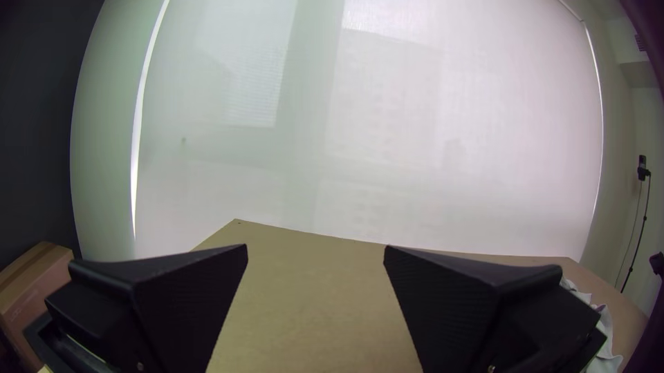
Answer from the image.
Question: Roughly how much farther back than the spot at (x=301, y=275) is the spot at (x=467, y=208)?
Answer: 18.3 cm

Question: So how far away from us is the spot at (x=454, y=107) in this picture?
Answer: 52.4 cm

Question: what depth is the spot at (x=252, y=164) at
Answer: 58.1 cm

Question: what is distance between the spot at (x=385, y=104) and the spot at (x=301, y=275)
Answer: 42.9 cm

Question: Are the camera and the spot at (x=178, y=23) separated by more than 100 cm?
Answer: No

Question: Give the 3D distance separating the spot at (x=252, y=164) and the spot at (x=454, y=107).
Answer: 54.4 cm

